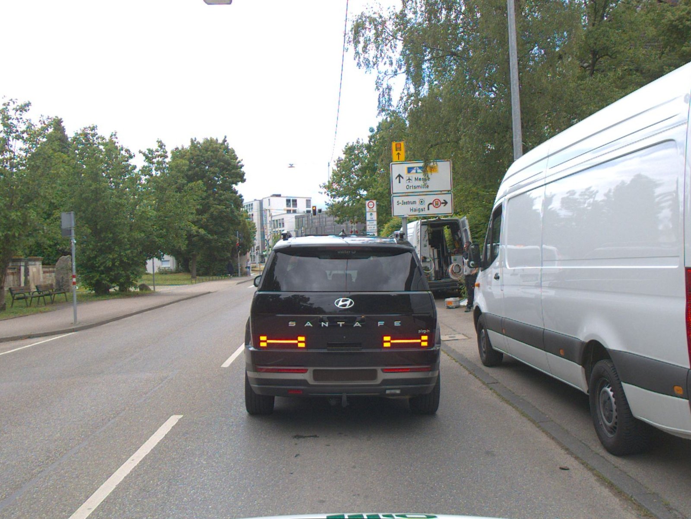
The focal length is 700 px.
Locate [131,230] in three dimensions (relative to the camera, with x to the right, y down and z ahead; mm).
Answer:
(-9999, -1283, 32620)

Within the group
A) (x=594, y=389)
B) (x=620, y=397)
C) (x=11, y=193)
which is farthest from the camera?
(x=11, y=193)

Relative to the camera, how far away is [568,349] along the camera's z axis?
633cm

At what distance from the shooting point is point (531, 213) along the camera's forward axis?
24.1 feet

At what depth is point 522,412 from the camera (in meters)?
6.98

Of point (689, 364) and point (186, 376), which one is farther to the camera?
point (186, 376)

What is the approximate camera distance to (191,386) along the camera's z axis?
8393 millimetres

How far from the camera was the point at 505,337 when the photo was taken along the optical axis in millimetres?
8592

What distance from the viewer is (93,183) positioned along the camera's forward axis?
31.5 m

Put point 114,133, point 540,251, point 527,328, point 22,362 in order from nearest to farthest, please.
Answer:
1. point 540,251
2. point 527,328
3. point 22,362
4. point 114,133

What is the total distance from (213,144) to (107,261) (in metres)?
29.8

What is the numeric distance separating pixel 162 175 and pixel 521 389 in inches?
1239

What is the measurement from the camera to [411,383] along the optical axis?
19.7 feet

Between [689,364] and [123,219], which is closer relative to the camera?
[689,364]

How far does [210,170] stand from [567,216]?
54.4 meters

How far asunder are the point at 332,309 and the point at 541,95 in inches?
593

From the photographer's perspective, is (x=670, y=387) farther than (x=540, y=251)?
No

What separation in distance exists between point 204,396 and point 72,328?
11.9 metres

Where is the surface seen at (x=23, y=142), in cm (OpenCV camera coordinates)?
(-998, -346, 2154)

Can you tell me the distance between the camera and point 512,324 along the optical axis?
8.21 metres

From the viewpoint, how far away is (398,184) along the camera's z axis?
906 inches

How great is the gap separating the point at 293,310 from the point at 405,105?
1998 centimetres

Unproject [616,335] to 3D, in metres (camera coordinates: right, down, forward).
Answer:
(2.01, 0.53, 5.18)
